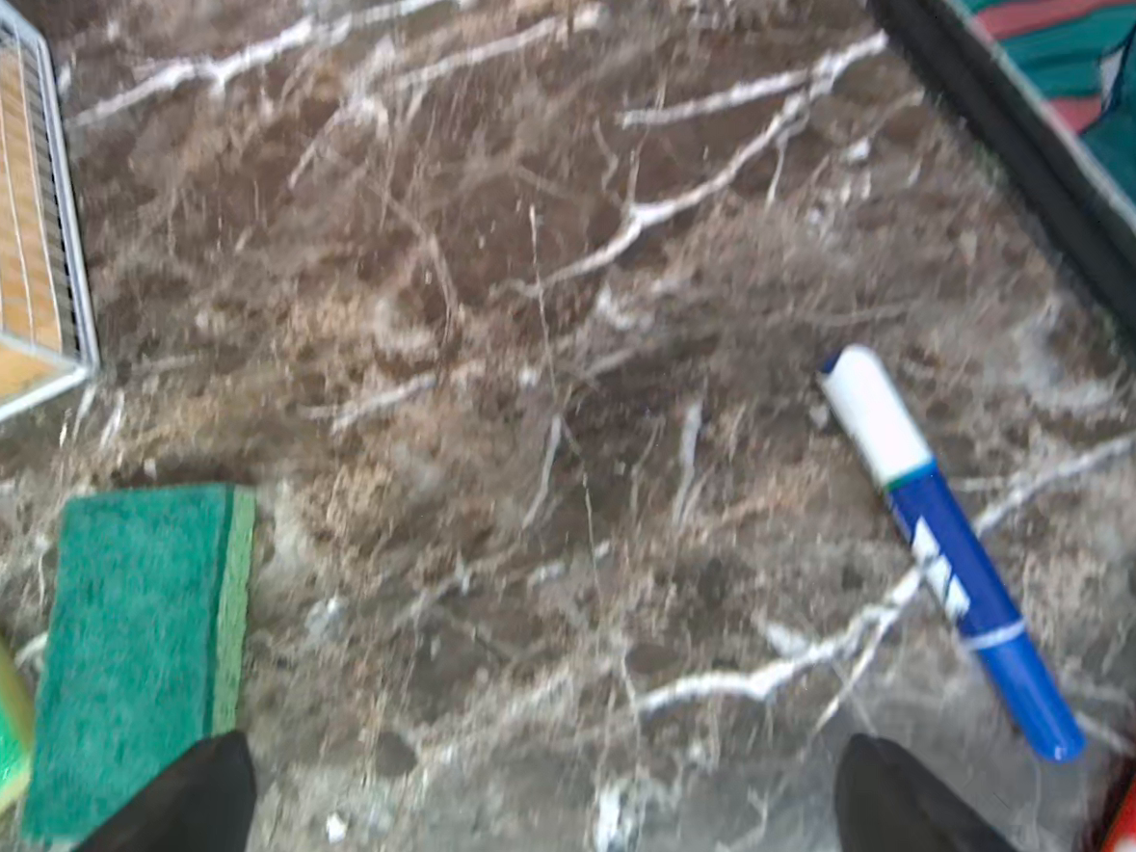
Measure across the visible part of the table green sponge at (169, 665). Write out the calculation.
Real span: about 7.5 cm
Edge pixels: (46, 651), (237, 674)
Span in the image = sqrt((237 - 46)^2 + (674 - 651)^2) = 192 px
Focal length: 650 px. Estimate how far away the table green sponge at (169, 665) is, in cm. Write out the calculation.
Depth = focal length * real span / span in the image = 650 * 7.5 / 192 = 25.4 cm
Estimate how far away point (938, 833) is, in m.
0.072
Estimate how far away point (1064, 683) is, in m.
0.207
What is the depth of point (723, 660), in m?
0.225
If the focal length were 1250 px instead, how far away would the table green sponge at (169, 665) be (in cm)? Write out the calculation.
Depth = focal length * real span / span in the image = 1250 * 7.5 / 192 = 48.8 cm
